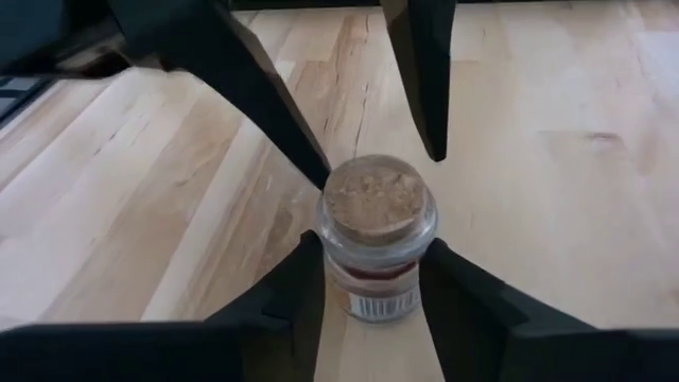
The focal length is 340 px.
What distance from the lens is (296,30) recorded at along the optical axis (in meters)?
0.305

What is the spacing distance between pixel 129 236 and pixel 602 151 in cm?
25.2

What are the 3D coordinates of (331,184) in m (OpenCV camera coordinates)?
(-0.003, -0.003, 0.104)

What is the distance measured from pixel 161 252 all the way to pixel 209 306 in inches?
1.66

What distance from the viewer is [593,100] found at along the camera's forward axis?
0.207m

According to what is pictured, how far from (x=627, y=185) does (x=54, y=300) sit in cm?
27.6

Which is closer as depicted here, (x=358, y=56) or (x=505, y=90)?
(x=505, y=90)

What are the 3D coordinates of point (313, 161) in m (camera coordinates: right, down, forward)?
(-0.009, -0.011, 0.116)

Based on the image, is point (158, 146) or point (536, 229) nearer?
point (536, 229)

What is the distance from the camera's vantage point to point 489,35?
0.876ft

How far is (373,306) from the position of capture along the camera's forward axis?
4.71 inches

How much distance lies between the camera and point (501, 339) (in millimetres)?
61

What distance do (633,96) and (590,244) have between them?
0.401 feet

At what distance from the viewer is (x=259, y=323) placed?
0.186ft

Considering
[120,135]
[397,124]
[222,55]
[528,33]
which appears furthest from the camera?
[528,33]

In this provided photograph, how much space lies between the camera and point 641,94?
0.206m

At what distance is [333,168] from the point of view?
0.193 m
